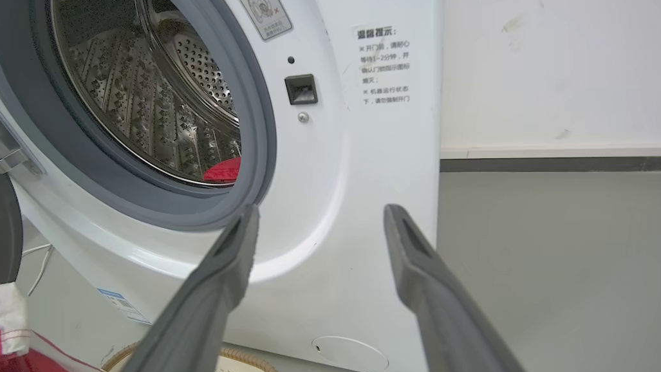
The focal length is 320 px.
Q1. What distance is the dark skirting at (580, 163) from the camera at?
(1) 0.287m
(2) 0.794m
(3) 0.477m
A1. (2)

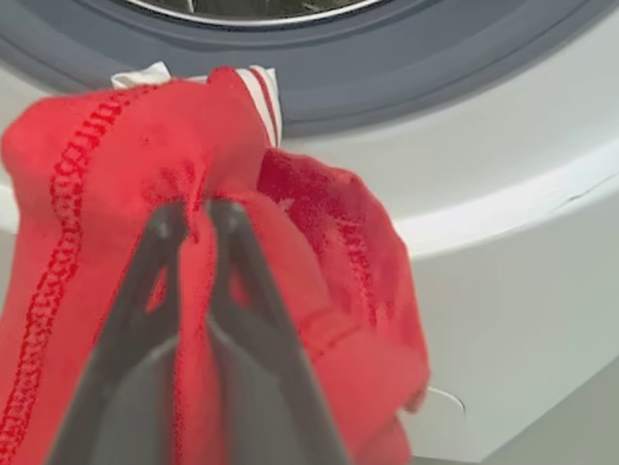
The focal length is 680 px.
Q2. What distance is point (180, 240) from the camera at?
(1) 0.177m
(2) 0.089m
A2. (2)

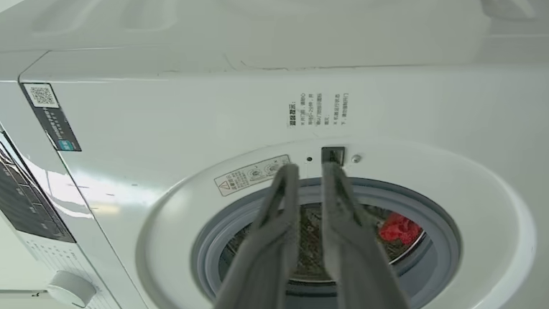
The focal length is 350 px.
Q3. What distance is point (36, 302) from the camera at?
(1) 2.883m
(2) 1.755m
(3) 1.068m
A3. (2)

